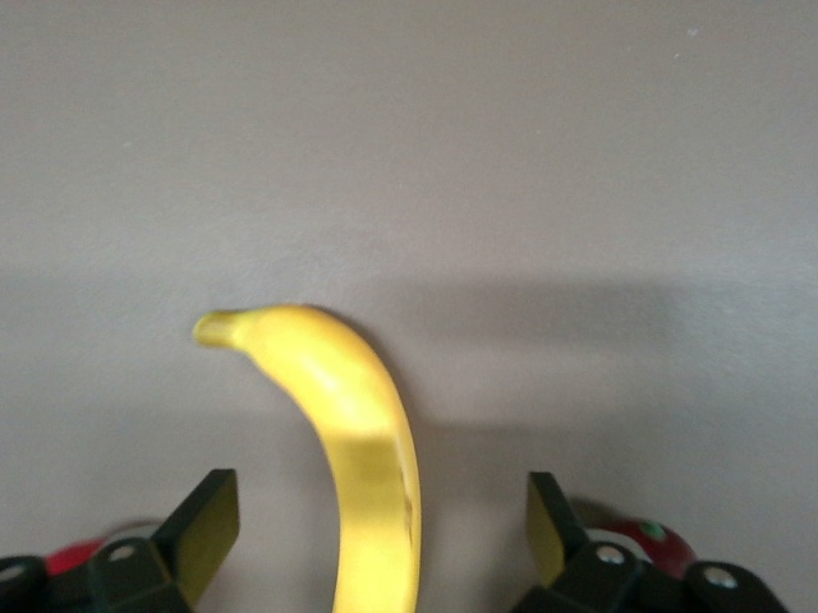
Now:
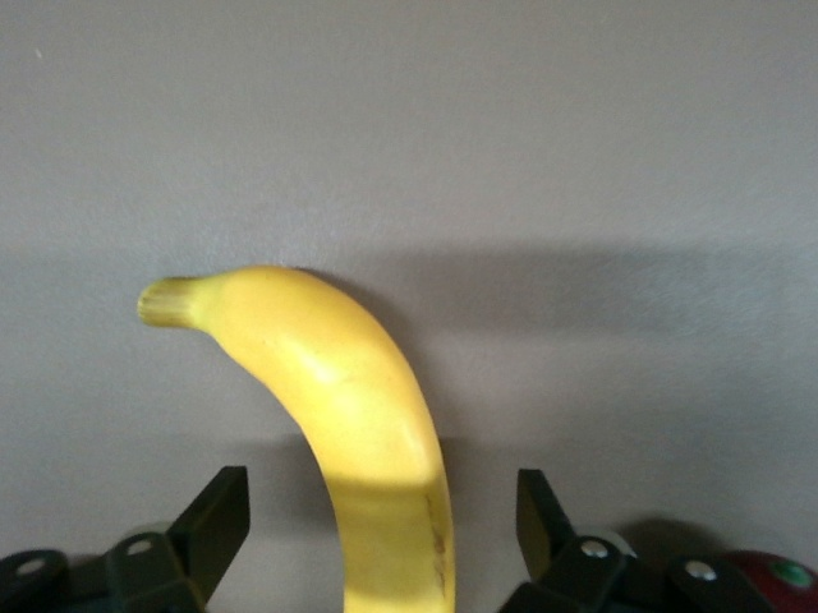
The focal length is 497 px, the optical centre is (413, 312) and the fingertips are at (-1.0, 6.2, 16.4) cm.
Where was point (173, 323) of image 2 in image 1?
[219, 344]
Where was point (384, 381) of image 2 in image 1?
[372, 391]
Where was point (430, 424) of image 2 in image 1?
[405, 423]
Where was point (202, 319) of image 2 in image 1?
[242, 342]
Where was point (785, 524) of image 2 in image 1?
[668, 502]
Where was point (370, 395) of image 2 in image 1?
[362, 400]
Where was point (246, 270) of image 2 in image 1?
[275, 308]
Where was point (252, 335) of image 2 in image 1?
[279, 355]
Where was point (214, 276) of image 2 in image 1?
[252, 311]
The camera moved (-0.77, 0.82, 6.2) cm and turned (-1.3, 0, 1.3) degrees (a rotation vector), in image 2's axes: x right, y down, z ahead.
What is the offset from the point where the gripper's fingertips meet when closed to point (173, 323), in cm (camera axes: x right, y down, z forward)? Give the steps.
Same point in image 1: (219, 344)
Lens distortion: small
With the camera's turn undone = (219, 344) rotated by (1.3, 0, -1.3) degrees = (220, 337)
Parallax in x = 220 − 173 = 47 px
Pixels from centre = 220 − 413 = -193 px
Depth = (focal length × move right − pixels from centre × move ahead) ÷ parallax = (497 × (-0.77) − (-193) × 6.2) ÷ 47 = (-382.69 − (-1196.6)) ÷ 47 = 813.91 ÷ 47 = 17.3 cm
Right of the camera = (x − centre x) × depth ÷ focal length = (173 − 413) × 17.3 ÷ 497 = -8.4 cm
Down from the camera = (y − centre y) × depth ÷ focal length = (323 − 312) × 17.3 ÷ 497 = 0.4 cm
From the fingertips = (right, down, depth) − fingertips = (-8.4, 0.4, 17.3) − (-1.0, 6.2, 16.4) = (-7.4, -5.8, 0.9) cm
Between the fingers? no
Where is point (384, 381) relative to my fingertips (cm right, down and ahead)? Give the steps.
Same point in image 1: (372, 391)
Lens distortion: small
With the camera's turn undone = (372, 391) rotated by (1.3, 0, -1.3) degrees = (374, 380)
Parallax in x = 374 − 384 = -10 px
Pixels from centre = 374 − 413 = -39 px
Depth = (focal length × move right − pixels from centre × move ahead) ÷ parallax = (497 × (-0.77) − (-39) × 6.2) ÷ (-10) = (-382.69 − (-241.8)) ÷ (-10) = -140.89 ÷ (-10) = 14.1 cm
Right of the camera = (x − centre x) × depth ÷ focal length = (384 − 413) × 14.1 ÷ 497 = -0.8 cm
Down from the camera = (y − centre y) × depth ÷ focal length = (381 − 312) × 14.1 ÷ 497 = 2.0 cm
From the fingertips = (right, down, depth) − fingertips = (-0.8, 2.0, 14.1) − (-1.0, 6.2, 16.4) = (0.2, -4.2, -2.3) cm
Between the fingers? no
